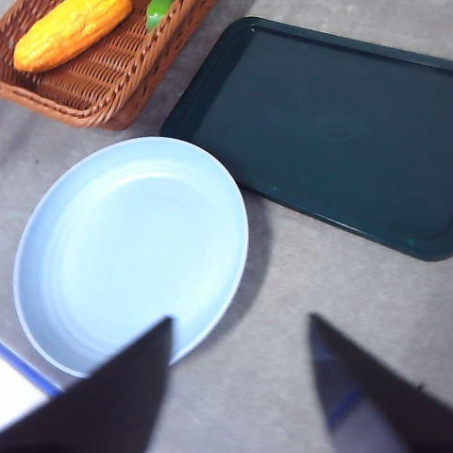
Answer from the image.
For the black tray at <377, 141>, give the up-or-down offset from the gripper's boresight in the wrist image. Measure in meters. Tell me briefly.
Offset is 0.013 m up.
For the basket at <109, 96>, give the up-or-down offset from the gripper's boresight in the wrist image. Measure in meters. Tell me briefly.
Offset is 0.043 m up.
Side of the basket at <109, 96> with respect to the end effector: left or right? Tell me briefly.
From what I can see, left.
What's the approach distance from the fingertips to the black tray at <377, 141> (meters)? Tell me briefly.
Around 0.229 m forward.
What lateral offset do the fingertips have to make up to be aligned with the black tray at <377, 141> (meters)? Tell me briefly.
Estimate: 0.107 m right.
The gripper must shift which way to line up with the light-blue plate at <136, 238>, left or right? Tell me briefly.
Hmm, left.
how far forward along the gripper's axis is the basket at <109, 96> relative to the finger tips
Measure in meters. Tell me briefly.
Roughly 0.264 m ahead of the tips.
